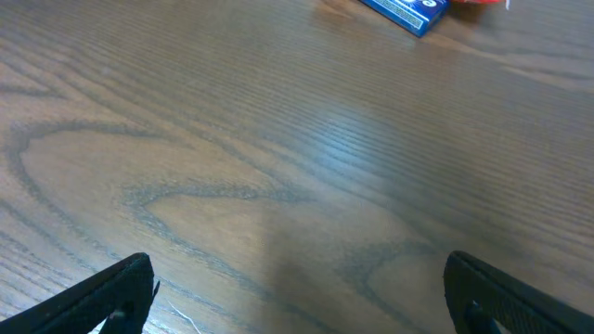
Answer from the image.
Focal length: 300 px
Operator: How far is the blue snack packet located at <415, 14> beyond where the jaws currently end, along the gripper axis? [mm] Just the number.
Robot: 216
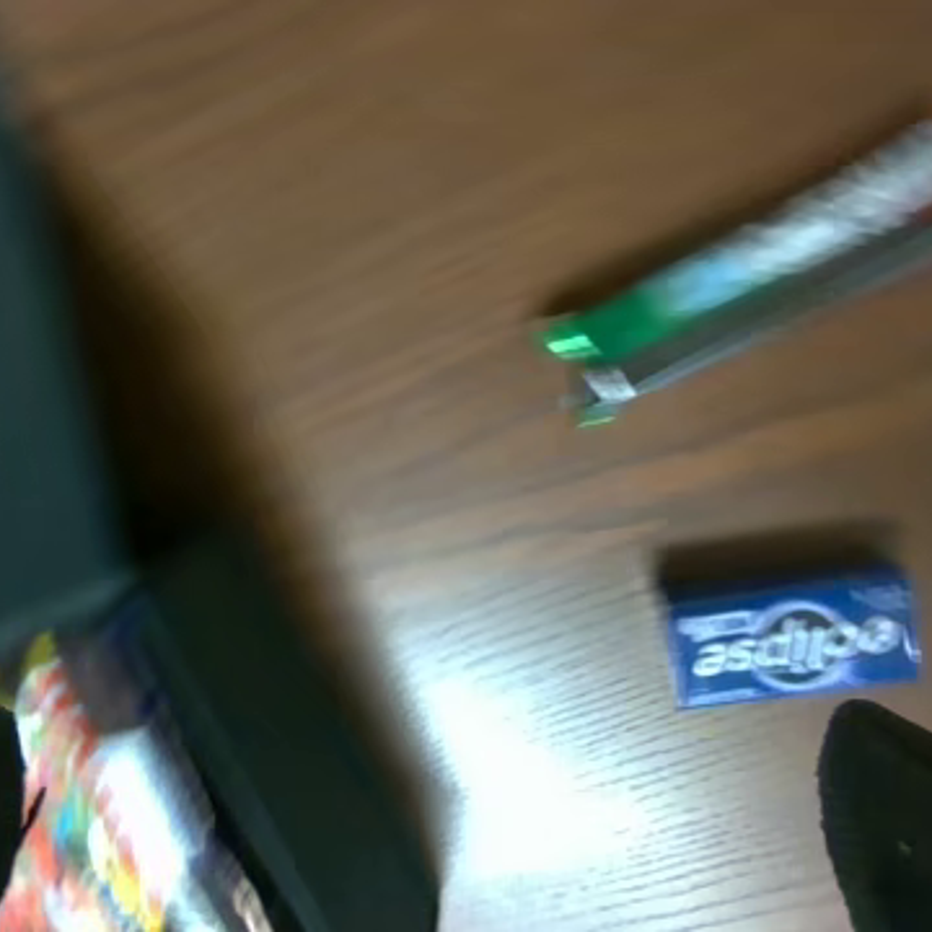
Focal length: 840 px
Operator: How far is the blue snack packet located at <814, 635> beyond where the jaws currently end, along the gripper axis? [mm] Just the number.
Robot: 150
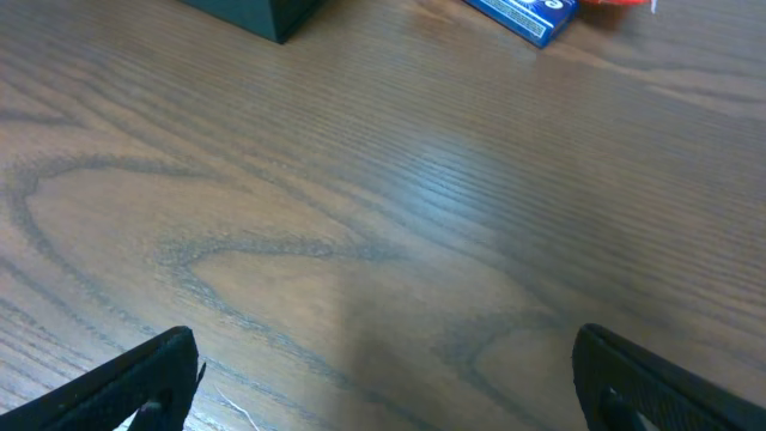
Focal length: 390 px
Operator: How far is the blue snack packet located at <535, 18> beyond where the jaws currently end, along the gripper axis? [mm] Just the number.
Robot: 216
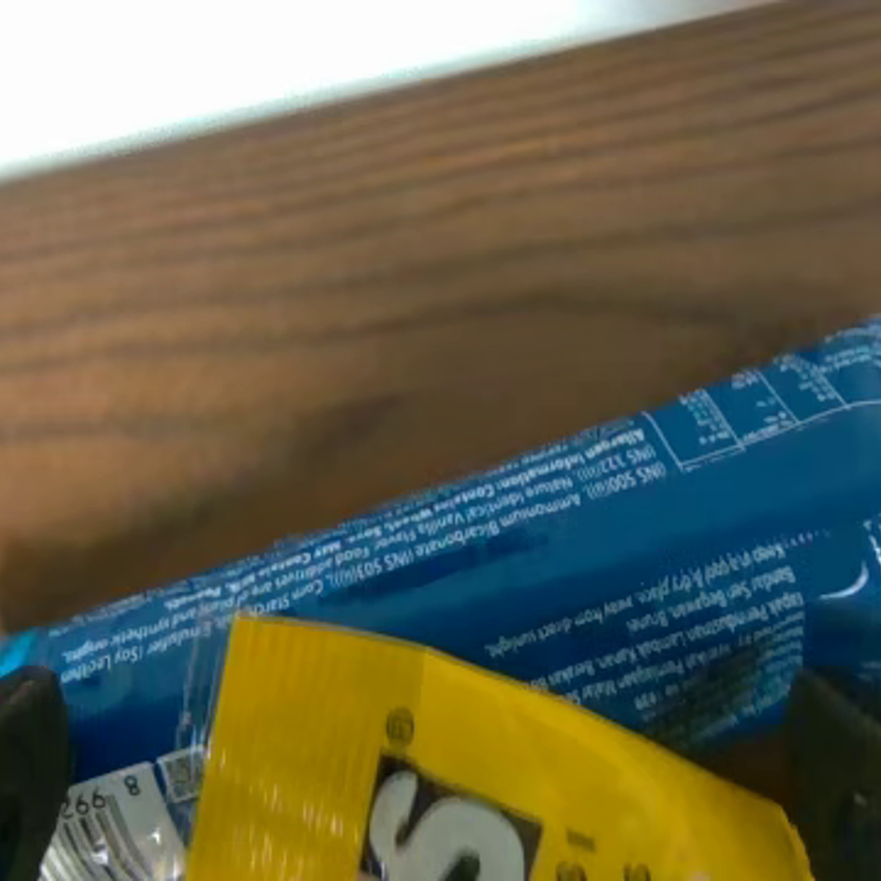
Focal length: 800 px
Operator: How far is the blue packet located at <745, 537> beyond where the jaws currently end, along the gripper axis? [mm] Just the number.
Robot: 8
